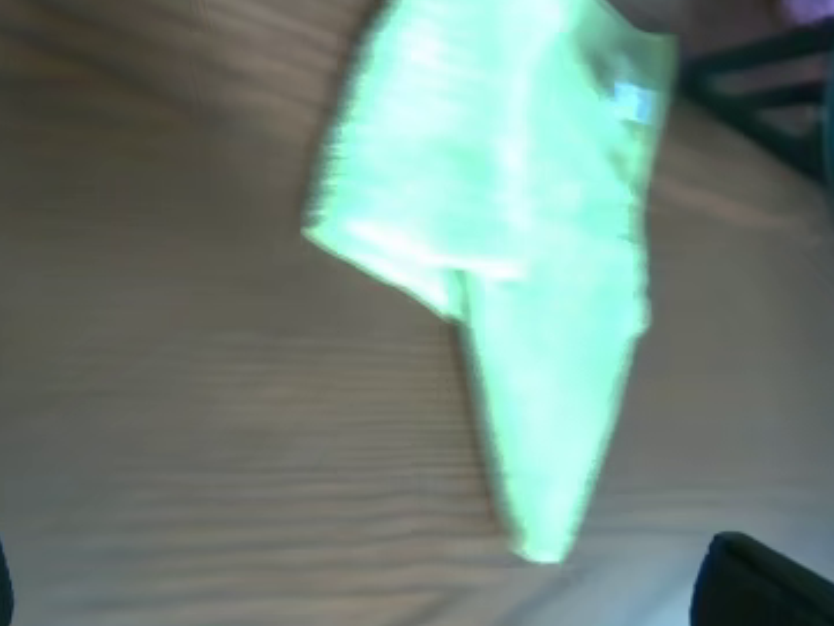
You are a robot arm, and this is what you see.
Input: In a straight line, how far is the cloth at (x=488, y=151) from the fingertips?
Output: about 26.3 cm
